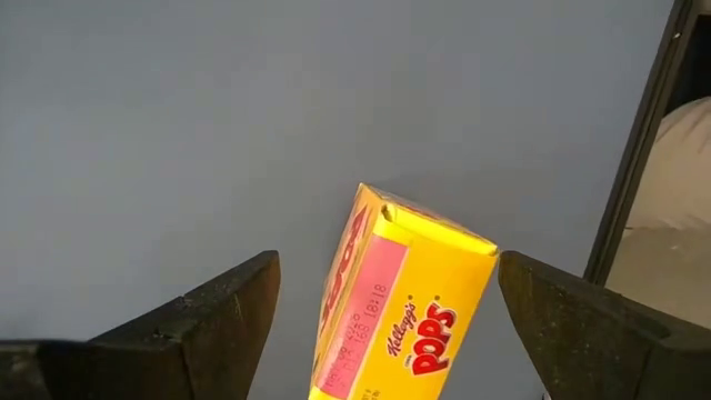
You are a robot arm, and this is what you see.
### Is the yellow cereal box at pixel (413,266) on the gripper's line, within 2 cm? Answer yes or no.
yes

